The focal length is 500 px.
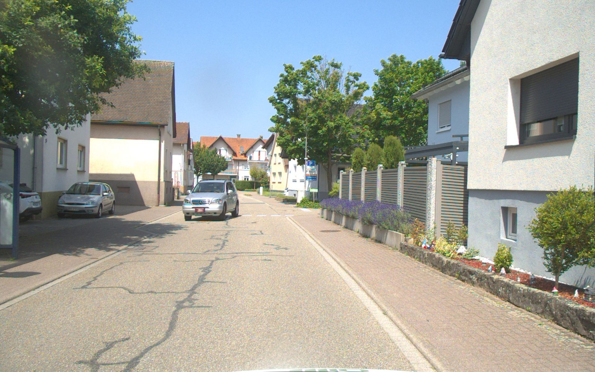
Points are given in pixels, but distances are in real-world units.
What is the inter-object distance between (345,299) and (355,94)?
3221 centimetres

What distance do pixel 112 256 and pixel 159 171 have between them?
2340 centimetres

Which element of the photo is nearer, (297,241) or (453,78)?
(297,241)

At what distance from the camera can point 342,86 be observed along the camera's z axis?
37437mm

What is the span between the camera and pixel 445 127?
2363 centimetres

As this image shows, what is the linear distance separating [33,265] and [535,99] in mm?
9875

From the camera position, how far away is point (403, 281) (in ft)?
26.6

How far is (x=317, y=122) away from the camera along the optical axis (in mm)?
34805

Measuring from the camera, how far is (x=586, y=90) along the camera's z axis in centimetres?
737

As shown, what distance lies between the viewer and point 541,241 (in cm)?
661

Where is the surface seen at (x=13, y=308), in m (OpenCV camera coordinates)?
(-3.82, 1.58, 6.60)

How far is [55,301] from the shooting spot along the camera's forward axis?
6931mm

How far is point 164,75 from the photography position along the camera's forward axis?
122ft

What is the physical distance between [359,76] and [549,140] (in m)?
28.9

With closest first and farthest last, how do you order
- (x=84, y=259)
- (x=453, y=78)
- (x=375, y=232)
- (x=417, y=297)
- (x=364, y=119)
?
(x=417, y=297)
(x=84, y=259)
(x=375, y=232)
(x=453, y=78)
(x=364, y=119)

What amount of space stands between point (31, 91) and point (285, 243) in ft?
23.4

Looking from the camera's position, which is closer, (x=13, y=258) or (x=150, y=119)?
(x=13, y=258)

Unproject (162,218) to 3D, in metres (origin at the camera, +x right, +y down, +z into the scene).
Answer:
(-6.69, 1.62, 23.94)

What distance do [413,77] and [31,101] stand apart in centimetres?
3165

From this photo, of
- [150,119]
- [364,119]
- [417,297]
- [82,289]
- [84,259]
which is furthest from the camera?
[364,119]

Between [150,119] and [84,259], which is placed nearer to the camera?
[84,259]

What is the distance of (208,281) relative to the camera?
27.0 feet

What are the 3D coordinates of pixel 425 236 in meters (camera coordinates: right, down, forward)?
(2.83, 1.18, 11.52)
